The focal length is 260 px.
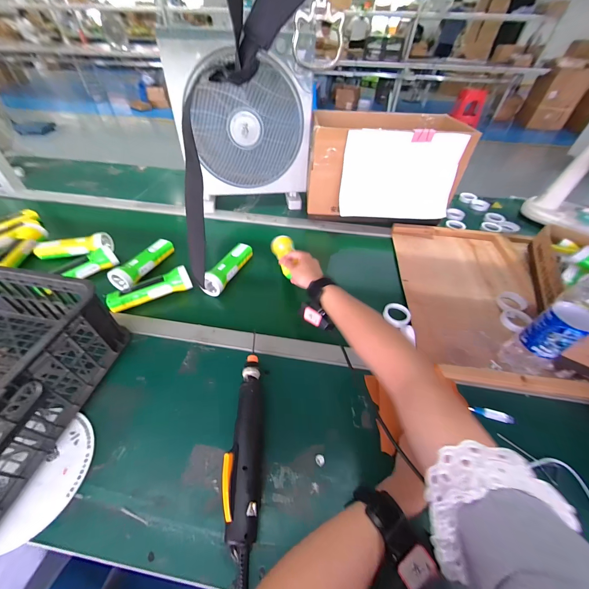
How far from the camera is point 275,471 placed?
0.372m

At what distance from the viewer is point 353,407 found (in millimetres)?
436

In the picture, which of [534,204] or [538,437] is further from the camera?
[534,204]

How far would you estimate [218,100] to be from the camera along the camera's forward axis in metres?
0.683

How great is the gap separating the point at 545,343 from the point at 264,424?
18.64 inches

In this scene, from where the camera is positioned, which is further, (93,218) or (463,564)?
(93,218)

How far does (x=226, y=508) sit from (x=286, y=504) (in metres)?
0.082

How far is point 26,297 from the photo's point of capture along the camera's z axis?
0.488 meters

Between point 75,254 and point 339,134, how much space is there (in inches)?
29.23

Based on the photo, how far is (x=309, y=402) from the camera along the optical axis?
43.7 cm

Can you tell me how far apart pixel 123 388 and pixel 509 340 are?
73.4 cm

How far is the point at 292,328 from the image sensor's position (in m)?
0.622

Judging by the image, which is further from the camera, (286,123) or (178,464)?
(286,123)

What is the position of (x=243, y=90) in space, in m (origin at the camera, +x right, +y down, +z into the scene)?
(-0.133, -0.526, 0.667)

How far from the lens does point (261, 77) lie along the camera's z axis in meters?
0.655

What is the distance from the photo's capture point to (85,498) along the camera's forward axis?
34.3 centimetres

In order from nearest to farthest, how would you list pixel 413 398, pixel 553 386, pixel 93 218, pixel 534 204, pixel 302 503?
pixel 413 398
pixel 302 503
pixel 553 386
pixel 534 204
pixel 93 218

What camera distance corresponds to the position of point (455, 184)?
2.394ft

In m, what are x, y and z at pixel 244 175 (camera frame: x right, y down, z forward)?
(-0.159, -0.375, 0.816)

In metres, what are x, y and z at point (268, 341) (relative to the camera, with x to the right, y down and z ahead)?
(-0.051, 0.091, 0.503)

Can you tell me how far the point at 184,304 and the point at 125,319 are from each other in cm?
11.9

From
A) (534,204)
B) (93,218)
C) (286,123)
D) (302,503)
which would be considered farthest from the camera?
(93,218)

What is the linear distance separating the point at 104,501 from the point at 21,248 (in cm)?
66.3
